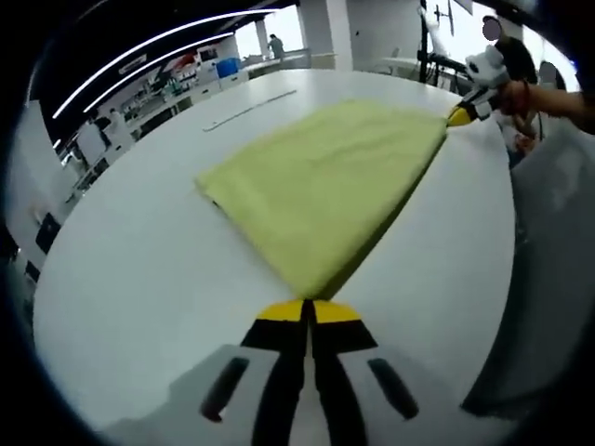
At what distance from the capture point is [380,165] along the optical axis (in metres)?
0.206

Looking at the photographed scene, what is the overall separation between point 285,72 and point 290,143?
2.954 feet

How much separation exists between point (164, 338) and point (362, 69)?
5377 mm

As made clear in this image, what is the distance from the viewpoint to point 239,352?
0.062 m

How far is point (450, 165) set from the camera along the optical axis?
197 mm

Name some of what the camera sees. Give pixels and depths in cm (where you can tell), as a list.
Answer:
- white table (140, 279)
- folded yellow-green garment (325, 177): 20.5 cm

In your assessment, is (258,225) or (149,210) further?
(149,210)

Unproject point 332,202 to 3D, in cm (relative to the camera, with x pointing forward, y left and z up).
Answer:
(17.9, -2.4, 1.6)

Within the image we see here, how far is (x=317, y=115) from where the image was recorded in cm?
32.4

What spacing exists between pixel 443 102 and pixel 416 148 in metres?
0.359

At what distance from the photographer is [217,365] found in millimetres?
53

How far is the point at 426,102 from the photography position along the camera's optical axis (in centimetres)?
36.4

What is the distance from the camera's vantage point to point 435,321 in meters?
0.098

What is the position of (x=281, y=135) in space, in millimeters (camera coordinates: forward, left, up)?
(288, 39, 133)

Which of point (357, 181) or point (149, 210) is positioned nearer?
point (357, 181)

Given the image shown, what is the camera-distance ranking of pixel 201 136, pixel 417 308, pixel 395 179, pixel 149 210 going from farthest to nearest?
pixel 201 136 → pixel 149 210 → pixel 395 179 → pixel 417 308

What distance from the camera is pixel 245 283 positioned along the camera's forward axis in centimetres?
14.3

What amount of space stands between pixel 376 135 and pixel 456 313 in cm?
24.5
